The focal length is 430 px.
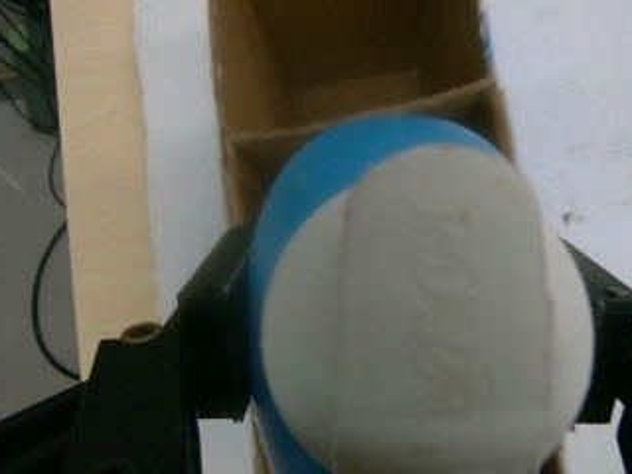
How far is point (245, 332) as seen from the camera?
8.1cm

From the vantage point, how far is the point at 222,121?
154 millimetres

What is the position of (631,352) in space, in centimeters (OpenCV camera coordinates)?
(5.6, 2.1, 7.2)

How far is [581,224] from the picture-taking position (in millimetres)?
283

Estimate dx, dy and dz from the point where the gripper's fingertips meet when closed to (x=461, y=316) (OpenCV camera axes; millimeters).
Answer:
(1, 3, -57)

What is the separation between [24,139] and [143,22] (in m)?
0.99

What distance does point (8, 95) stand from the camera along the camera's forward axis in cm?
116.3

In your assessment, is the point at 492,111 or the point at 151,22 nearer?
the point at 492,111

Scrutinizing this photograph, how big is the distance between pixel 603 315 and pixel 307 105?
27.8 centimetres

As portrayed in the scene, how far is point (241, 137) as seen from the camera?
152 millimetres

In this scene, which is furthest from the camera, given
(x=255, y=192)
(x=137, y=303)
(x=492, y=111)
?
(x=137, y=303)

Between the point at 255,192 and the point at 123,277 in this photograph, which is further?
the point at 123,277

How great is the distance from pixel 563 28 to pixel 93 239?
40.1 cm

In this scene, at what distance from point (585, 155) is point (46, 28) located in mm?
1186

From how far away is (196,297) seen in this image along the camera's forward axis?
0.247ft

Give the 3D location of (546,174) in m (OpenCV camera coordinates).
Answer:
(0.162, -0.044, 0.290)

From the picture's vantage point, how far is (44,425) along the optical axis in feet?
0.23

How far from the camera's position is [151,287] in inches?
13.79

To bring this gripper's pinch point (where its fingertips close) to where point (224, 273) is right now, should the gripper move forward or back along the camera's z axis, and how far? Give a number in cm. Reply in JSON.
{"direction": "back", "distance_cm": 3.1}

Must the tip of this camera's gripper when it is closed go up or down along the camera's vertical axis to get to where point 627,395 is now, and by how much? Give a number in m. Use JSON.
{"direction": "down", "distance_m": 0.021}

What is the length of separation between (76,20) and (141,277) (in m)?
0.24

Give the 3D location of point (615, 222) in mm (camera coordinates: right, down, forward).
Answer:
(205, -10, 279)

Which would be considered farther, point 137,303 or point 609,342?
point 137,303

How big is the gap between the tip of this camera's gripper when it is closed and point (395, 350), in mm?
58

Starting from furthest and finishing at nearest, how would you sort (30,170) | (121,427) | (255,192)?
1. (30,170)
2. (255,192)
3. (121,427)

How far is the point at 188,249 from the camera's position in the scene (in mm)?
334

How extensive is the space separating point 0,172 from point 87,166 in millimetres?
999
